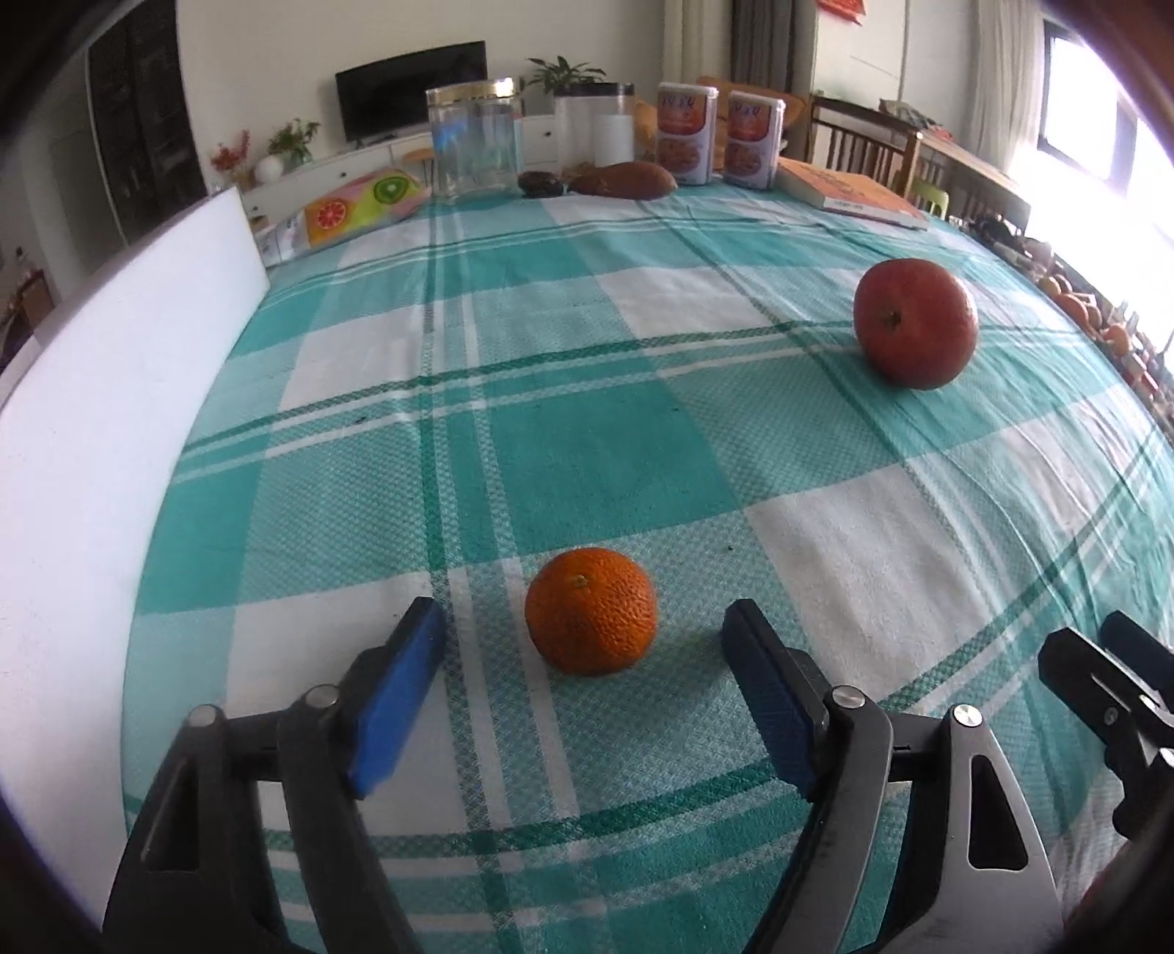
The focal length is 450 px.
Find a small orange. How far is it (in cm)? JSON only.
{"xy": [588, 604], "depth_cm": 9.8}
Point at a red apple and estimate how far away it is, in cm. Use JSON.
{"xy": [915, 319], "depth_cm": 15.3}
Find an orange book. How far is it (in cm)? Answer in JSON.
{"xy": [850, 194], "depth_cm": 38.3}
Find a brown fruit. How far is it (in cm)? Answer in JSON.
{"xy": [625, 180], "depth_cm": 33.5}
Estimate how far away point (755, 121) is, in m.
0.347
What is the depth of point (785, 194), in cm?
41.2
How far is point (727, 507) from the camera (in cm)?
14.3
